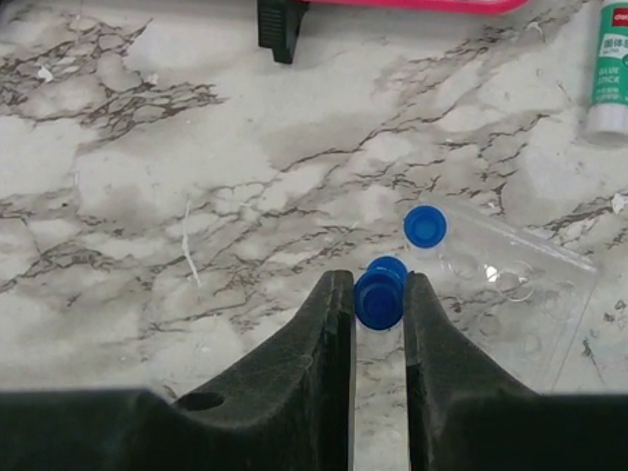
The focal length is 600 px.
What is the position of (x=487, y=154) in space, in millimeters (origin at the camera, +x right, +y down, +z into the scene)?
(79, -37, 261)

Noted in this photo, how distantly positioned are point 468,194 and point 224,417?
211 millimetres

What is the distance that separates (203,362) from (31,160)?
0.129 m

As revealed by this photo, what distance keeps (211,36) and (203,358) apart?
0.152 metres

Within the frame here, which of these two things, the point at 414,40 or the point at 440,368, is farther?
the point at 414,40

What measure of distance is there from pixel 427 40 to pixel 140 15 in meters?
0.143

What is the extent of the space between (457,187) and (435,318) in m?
0.164

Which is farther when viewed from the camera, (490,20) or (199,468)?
(490,20)

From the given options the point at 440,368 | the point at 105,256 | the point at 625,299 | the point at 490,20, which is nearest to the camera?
the point at 440,368

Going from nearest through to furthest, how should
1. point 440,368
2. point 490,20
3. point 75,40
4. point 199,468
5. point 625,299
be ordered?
point 199,468 < point 440,368 < point 625,299 < point 490,20 < point 75,40

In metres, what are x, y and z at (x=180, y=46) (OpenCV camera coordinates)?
(-0.064, -0.092, 0.299)

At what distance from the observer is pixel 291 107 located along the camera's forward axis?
28.3 cm

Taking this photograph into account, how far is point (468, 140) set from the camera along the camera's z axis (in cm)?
26.4

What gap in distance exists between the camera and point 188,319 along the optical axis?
278 mm

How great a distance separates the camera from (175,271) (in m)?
0.283

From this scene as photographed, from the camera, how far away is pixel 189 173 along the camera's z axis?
0.947 feet

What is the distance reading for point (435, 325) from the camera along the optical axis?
104mm

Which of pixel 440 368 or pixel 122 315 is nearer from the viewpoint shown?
pixel 440 368

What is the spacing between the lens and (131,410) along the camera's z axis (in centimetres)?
3.7

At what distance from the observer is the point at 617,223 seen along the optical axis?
245 mm

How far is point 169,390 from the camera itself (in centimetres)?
27.6

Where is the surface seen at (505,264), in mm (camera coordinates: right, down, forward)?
(84, 13, 253)

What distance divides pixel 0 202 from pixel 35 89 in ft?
0.188
